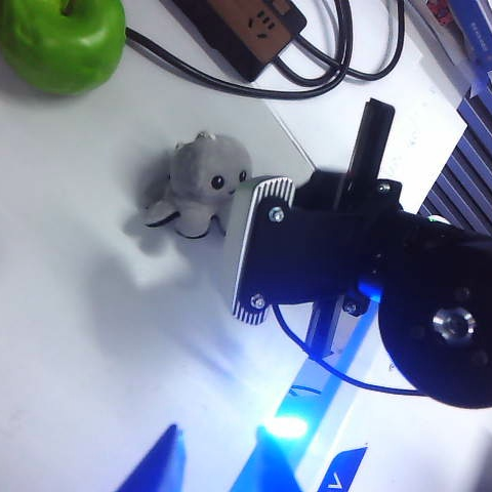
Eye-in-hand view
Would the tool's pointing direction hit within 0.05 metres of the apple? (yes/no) no
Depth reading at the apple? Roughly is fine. That's 0.28 metres.
